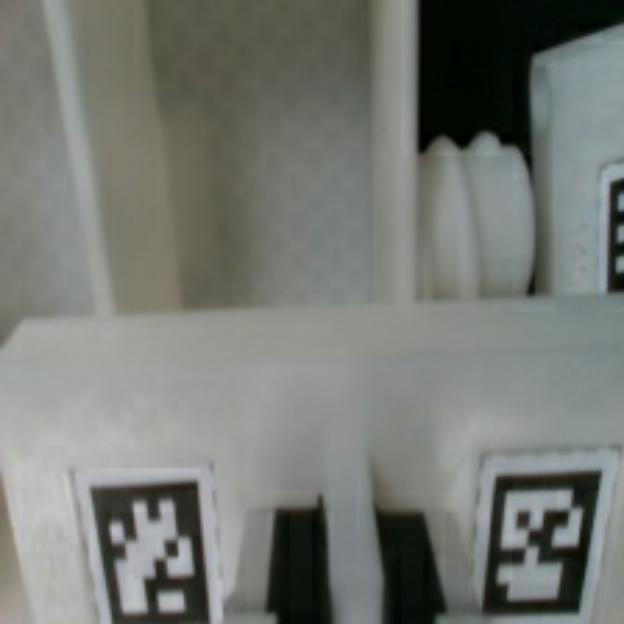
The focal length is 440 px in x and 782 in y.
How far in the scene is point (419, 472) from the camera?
7.3 cm

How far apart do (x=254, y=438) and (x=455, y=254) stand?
0.144ft

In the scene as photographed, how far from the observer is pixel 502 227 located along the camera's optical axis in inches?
3.44

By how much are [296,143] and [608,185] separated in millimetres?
82

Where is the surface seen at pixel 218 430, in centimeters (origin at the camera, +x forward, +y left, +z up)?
(7.2, 1.6, -1.1)

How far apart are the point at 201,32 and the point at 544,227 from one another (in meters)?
0.096

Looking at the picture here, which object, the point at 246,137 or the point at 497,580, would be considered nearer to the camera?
the point at 497,580

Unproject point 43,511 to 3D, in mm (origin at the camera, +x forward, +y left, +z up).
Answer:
(75, 47, -20)

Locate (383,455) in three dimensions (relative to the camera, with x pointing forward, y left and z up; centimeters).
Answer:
(7.2, -1.1, -1.4)

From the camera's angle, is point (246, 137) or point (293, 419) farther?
point (246, 137)

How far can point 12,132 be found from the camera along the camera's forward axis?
0.123 metres

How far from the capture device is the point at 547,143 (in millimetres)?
112

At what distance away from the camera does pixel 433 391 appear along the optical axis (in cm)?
7.0

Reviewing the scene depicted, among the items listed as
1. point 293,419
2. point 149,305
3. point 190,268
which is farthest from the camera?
point 190,268

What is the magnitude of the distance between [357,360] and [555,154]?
0.242 feet

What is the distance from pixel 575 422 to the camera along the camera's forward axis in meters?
0.071

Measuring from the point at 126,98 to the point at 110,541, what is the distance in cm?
5.6

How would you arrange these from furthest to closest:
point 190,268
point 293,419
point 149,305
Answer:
point 190,268 → point 149,305 → point 293,419

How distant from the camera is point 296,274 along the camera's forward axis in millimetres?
132

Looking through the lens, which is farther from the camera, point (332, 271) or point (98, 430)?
point (332, 271)

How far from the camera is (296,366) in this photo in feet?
0.227

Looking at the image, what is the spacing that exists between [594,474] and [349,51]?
8.0 centimetres

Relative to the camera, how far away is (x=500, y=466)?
0.073 m
